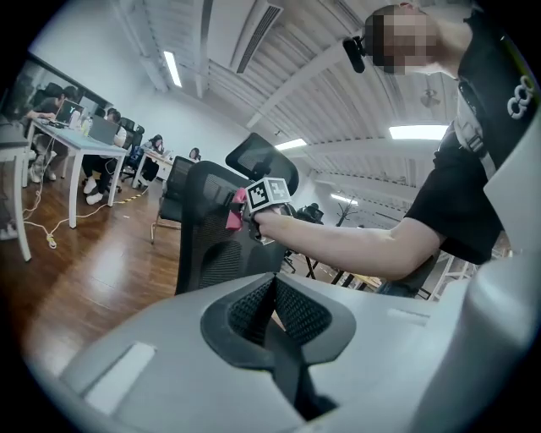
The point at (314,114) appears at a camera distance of 205 cm.
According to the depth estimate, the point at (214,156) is 322 cm from the camera.
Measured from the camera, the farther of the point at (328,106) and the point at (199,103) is the point at (199,103).
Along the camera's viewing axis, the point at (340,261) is 21 cm out.
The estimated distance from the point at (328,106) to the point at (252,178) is 229 cm.
